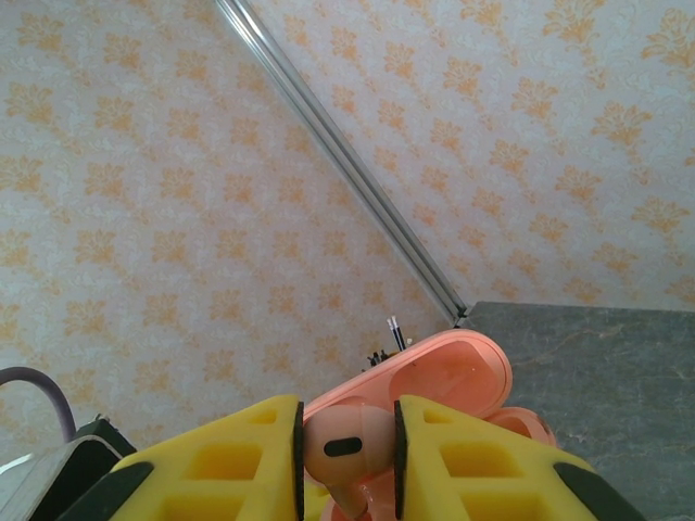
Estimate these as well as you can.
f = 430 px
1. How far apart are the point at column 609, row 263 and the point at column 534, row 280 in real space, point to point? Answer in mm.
Somewhere around 138 millimetres.
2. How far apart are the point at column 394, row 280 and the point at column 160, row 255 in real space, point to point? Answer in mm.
Somewhere around 431 millimetres.
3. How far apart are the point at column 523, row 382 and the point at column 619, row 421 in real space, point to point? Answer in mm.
Somewhere around 144 millimetres.
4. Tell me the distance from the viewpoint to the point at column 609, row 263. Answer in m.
Roughly 0.58 metres from the viewpoint.
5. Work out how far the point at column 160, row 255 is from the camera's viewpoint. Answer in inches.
I'd estimate 24 inches.
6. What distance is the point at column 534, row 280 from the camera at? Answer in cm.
71 centimetres.
